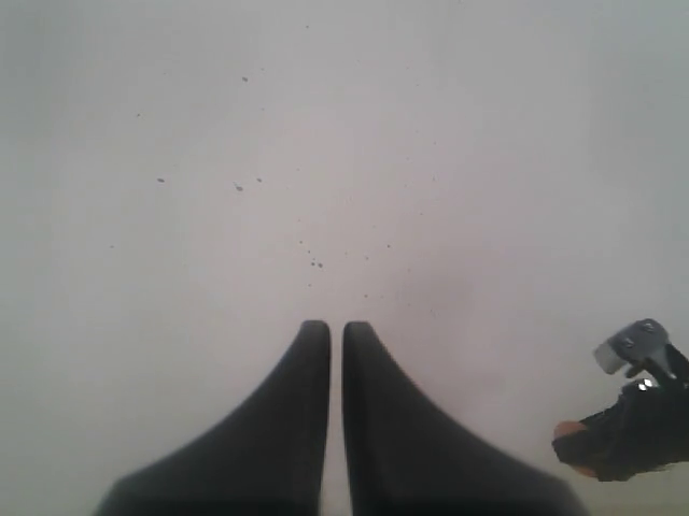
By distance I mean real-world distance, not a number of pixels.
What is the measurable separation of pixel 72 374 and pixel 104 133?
13.0 cm

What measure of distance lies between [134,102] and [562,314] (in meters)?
0.280

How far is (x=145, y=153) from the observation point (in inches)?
11.49

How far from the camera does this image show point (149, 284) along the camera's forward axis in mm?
289

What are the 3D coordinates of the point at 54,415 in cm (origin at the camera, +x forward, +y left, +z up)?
(28.2, 15.1, -9.5)

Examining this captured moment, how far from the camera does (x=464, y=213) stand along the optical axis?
1.053 feet

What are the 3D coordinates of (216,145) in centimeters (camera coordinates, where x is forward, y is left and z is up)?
(29.8, 7.1, 5.0)

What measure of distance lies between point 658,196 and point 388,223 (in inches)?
7.28

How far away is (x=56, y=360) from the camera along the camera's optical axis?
0.282 meters

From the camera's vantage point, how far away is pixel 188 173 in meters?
0.295

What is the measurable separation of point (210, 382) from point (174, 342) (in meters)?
0.030

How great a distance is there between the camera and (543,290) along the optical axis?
32.9cm

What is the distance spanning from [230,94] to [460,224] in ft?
0.506

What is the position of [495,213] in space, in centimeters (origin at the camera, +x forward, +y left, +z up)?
(32.5, -9.4, 1.3)

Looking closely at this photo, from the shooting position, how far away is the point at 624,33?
1.144 ft

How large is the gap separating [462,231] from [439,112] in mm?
74

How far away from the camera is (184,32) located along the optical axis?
0.985ft

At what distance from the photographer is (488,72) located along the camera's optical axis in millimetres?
330
